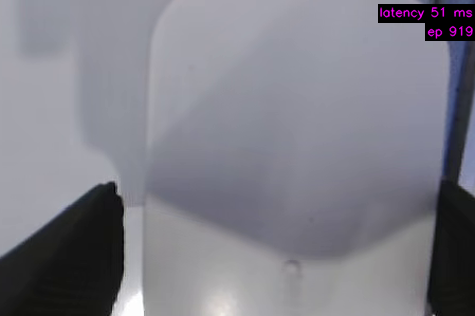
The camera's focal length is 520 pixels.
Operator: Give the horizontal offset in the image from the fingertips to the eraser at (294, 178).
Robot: Close to 5 mm right.
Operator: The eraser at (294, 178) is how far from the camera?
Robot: The eraser at (294, 178) sits about 111 mm away.
